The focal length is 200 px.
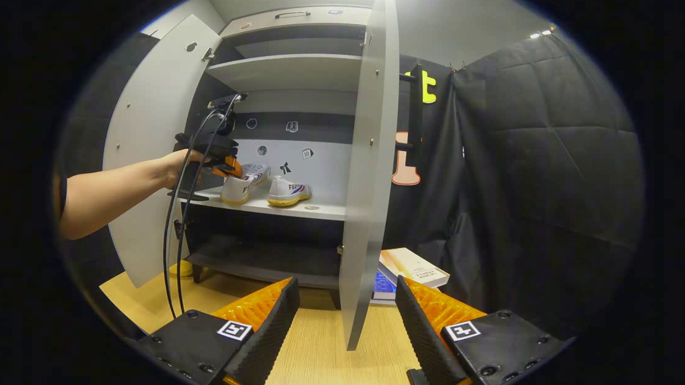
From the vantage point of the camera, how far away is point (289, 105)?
2.124 ft

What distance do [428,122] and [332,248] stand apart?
0.89 m

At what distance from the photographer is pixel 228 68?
1.297 ft

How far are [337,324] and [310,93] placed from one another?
84.3 centimetres

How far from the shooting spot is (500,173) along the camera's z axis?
2.099 feet

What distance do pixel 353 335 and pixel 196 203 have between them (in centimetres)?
49.3

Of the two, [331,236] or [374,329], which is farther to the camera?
[331,236]

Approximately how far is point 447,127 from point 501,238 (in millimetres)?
731

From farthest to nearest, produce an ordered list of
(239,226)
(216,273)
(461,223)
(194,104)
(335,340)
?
(461,223), (239,226), (216,273), (194,104), (335,340)

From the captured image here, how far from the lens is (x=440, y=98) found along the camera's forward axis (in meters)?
0.95

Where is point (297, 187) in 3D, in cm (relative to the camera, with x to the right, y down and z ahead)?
(-11.3, -1.5, 48.6)

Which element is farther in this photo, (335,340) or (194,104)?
(194,104)

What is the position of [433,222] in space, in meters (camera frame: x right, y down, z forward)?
(0.502, 0.186, 1.000)

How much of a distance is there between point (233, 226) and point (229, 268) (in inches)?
12.34

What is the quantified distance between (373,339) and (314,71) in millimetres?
836

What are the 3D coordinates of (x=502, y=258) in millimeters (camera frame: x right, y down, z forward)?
(685, 316, 596)

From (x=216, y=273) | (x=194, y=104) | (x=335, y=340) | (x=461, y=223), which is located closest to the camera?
(x=335, y=340)

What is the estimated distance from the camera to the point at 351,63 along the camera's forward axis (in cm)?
42.8

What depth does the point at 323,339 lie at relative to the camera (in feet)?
1.09

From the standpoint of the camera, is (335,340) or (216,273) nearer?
(335,340)

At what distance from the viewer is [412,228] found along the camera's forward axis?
1.02m

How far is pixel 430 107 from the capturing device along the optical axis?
3.131ft

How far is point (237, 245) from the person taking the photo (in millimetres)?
559
